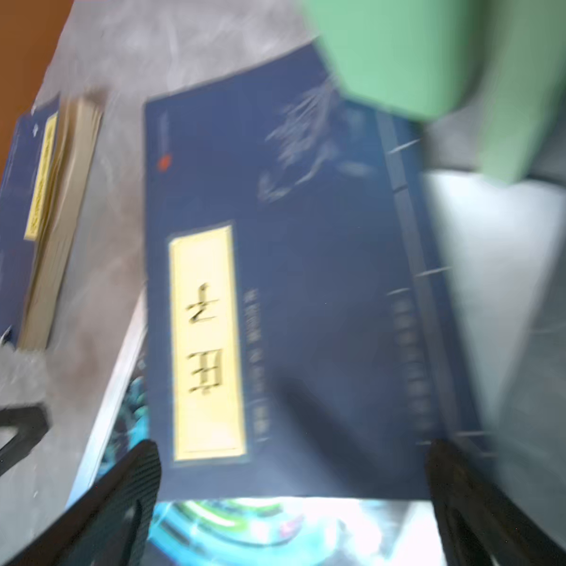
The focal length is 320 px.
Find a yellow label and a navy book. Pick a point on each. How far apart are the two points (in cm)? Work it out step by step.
Yellow label: pixel (209, 417), depth ~ 13.3 cm
Navy book: pixel (307, 384), depth ~ 12.3 cm
Gap across the image ~ 4.4 cm
Depth gap = 13.3 - 12.3 = 1.0 cm
Straight-line distance = sqrt(gap across the image**2 + depth gap**2) = sqrt(4.4**2 + 1.0**2) = 4.5 cm
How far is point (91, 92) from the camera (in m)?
0.271
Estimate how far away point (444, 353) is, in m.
0.109
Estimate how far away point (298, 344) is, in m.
0.127
